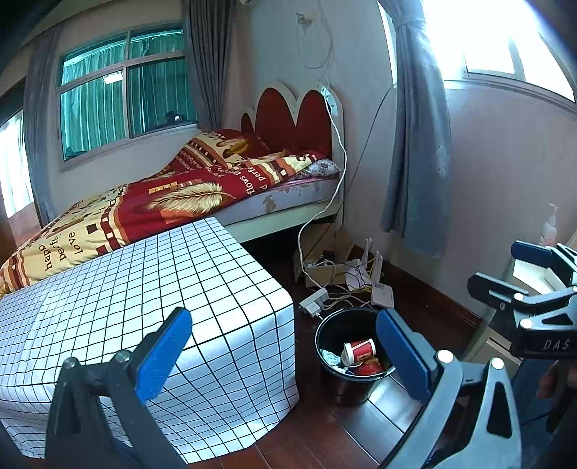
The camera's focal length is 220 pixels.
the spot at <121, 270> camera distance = 49.8 cm
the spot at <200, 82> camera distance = 161.1 cm
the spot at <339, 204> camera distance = 119.3 cm
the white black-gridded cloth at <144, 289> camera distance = 41.8 cm
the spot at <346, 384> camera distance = 41.8 cm
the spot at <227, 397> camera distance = 38.5 cm
